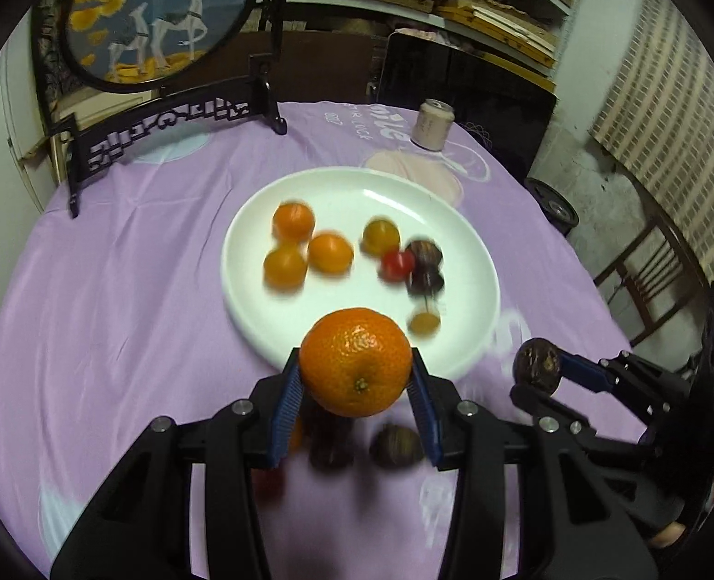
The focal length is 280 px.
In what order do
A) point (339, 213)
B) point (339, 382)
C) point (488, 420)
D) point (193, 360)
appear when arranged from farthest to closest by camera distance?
point (339, 213)
point (193, 360)
point (339, 382)
point (488, 420)

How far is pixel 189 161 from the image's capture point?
33.8 cm

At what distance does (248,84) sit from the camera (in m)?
0.365

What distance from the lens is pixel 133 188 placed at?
0.284 meters

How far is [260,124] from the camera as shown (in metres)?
0.430

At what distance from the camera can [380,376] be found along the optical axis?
9.7 centimetres

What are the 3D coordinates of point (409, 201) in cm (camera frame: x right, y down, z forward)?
(6.2, -10.4, 32.0)

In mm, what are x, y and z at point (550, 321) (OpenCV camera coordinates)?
(228, 39, 276)

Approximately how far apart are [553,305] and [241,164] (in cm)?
45.5

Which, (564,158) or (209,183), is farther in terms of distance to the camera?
(564,158)

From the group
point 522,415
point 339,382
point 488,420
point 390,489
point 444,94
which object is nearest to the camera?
point 488,420

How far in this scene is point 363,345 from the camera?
3.93 inches

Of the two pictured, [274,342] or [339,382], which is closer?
[339,382]

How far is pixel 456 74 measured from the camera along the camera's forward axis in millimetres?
863

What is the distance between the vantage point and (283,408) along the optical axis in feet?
0.259

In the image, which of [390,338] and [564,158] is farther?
[564,158]

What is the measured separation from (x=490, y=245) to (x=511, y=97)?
1.198 meters

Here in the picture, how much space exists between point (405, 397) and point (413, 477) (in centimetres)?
6.5

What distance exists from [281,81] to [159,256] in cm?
99.2

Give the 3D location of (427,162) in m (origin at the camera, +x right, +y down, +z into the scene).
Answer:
(0.118, -0.211, 0.427)

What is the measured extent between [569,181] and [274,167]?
1.566m

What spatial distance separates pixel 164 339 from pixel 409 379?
0.195 m

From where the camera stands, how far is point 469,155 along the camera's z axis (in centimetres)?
48.2
